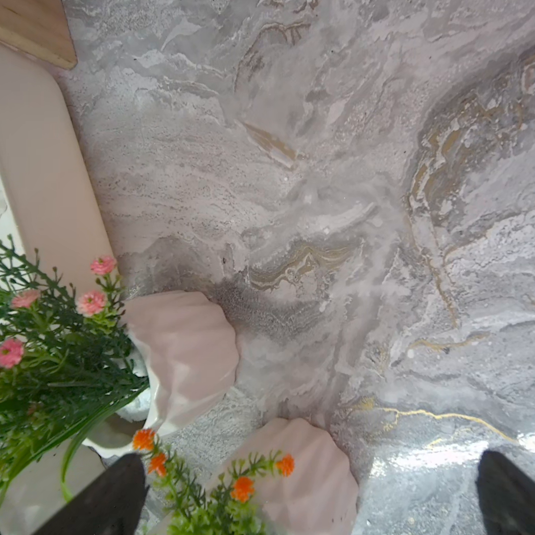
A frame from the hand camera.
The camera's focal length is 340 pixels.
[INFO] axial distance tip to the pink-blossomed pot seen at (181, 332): 114 millimeters
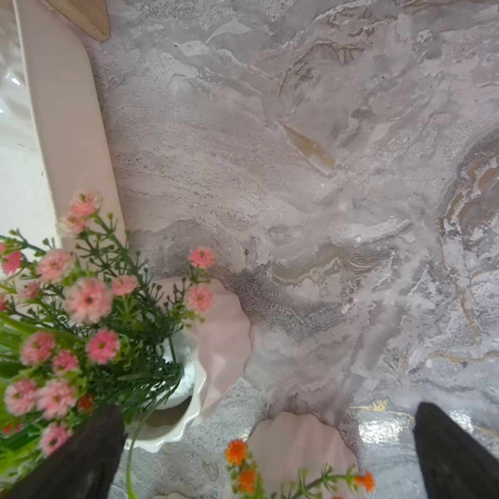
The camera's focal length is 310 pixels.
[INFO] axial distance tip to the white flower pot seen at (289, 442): 59 millimeters
